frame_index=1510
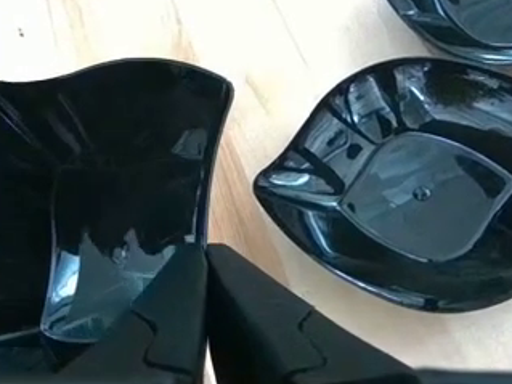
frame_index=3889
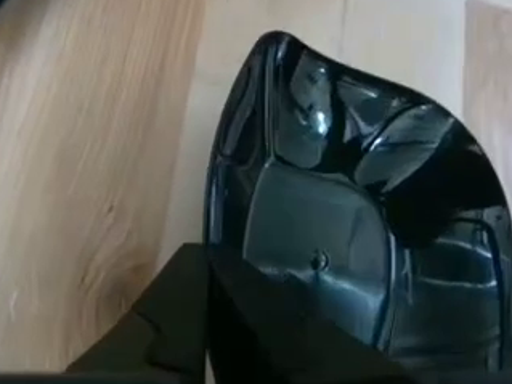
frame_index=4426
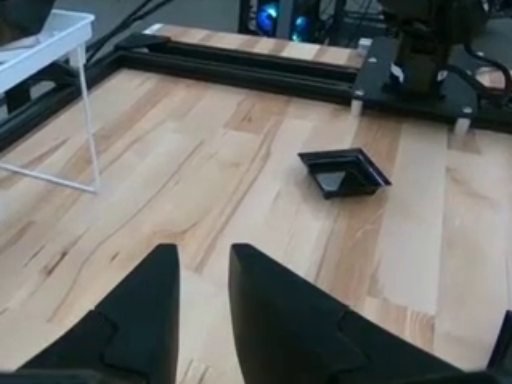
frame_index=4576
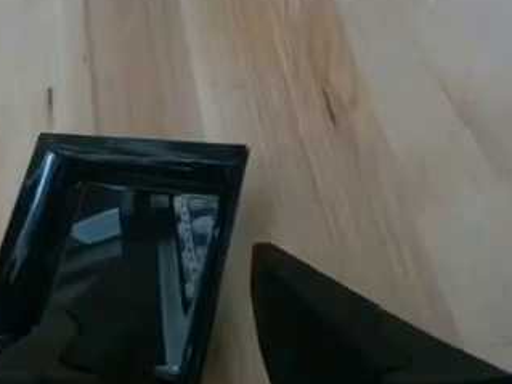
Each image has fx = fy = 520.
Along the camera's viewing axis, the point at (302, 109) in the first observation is 23.2 centimeters out.
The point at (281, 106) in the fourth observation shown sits 14.3 centimeters from the camera.
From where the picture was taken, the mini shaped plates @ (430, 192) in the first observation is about 19.0 centimeters away.
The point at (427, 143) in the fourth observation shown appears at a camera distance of 13.0 centimeters.
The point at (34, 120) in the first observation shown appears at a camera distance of 14.9 centimeters.
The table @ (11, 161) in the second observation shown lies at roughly 12.3 centimeters from the camera.
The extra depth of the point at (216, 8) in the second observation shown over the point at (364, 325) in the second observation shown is 3.2 centimeters.
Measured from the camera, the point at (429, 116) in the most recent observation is 13.3 centimeters away.
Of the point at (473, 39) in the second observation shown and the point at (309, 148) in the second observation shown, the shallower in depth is the point at (309, 148) in the second observation shown.
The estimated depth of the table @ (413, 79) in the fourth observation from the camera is 13.7 centimeters.
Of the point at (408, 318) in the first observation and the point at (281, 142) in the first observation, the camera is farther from the point at (281, 142) in the first observation.
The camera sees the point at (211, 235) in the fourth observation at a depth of 12.3 centimeters.
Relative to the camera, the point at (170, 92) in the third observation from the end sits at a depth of 14.2 centimeters.
